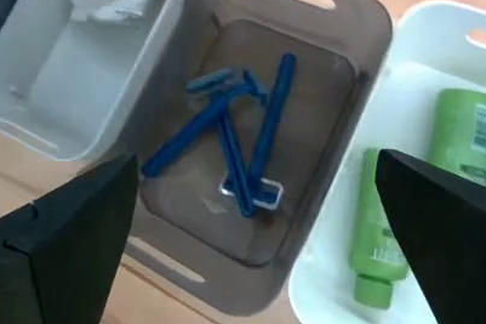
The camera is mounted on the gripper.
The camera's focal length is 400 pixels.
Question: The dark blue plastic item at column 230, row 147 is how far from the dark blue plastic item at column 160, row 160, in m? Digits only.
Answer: 0.06

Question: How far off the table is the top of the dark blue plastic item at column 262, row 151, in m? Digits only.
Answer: 0.02

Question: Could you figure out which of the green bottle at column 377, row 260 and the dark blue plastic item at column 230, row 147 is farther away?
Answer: dark blue plastic item

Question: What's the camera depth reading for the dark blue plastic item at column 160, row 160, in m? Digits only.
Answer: 0.30

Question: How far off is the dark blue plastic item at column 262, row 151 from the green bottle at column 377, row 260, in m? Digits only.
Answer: 0.10

